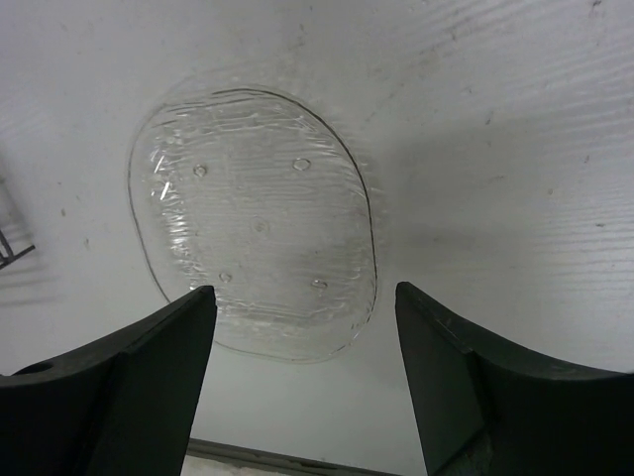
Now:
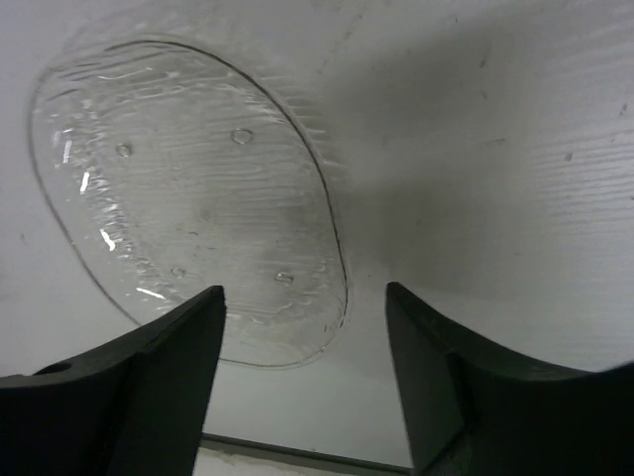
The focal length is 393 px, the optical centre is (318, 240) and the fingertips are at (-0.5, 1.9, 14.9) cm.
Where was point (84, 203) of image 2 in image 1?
[158, 212]
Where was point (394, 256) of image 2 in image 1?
[416, 268]
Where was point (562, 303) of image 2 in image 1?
[549, 311]
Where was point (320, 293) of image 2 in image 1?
[350, 298]
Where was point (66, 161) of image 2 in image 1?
[151, 176]
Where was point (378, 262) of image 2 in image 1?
[402, 273]
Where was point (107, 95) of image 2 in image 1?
[196, 127]
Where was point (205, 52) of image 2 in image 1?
[288, 98]
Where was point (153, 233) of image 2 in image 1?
[209, 241]
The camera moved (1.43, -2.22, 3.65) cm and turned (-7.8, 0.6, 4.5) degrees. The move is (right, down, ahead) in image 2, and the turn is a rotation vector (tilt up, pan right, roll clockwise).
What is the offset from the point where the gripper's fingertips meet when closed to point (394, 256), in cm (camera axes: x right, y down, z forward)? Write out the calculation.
In image 1: (416, 268)
Lens distortion: small
With the camera's turn undone = (416, 268) rotated by (7.8, -0.6, -4.5) degrees = (412, 207)
Shift in y = 207 - 256 = -49 px
Pixels from centre = 207 - 240 = -33 px
Depth = (focal length * move down - pixels from centre * move ahead) / shift = (393 * (-2.22) - (-33) * 3.65) / (-49) = (-872.46 - (-120.45)) / (-49) = -752.01 / (-49) = 15.3 cm
Right of the camera = (x - centre x) * depth / focal length = (394 - 318) * 15.3 / 393 = 3.0 cm
Down from the camera = (y - centre y) * depth / focal length = (256 - 240) * 15.3 / 393 = 0.6 cm
From the fingertips = (right, down, depth) - fingertips = (3.0, 0.6, 15.3) - (-0.5, 1.9, 14.9) = (3.5, -1.3, 0.4) cm
Between the fingers? maybe
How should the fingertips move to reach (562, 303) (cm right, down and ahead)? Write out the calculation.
In image 1: (549, 311)
Lens distortion: small
With the camera's turn undone = (549, 311) rotated by (7.8, -0.6, -4.5) degrees = (543, 239)
Shift in y = 239 - 303 = -64 px
Pixels from centre = 239 - 240 = -1 px
Depth = (focal length * move down - pixels from centre * move ahead) / shift = (393 * (-2.22) - (-1) * 3.65) / (-64) = (-872.46 - (-3.65)) / (-64) = -868.81 / (-64) = 13.6 cm
Right of the camera = (x - centre x) * depth / focal length = (562 - 318) * 13.6 / 393 = 8.4 cm
Down from the camera = (y - centre y) * depth / focal length = (303 - 240) * 13.6 / 393 = 2.2 cm
From the fingertips = (right, down, depth) - fingertips = (8.4, 2.2, 13.6) - (-0.5, 1.9, 14.9) = (8.9, 0.3, -1.3) cm
Between the fingers? no
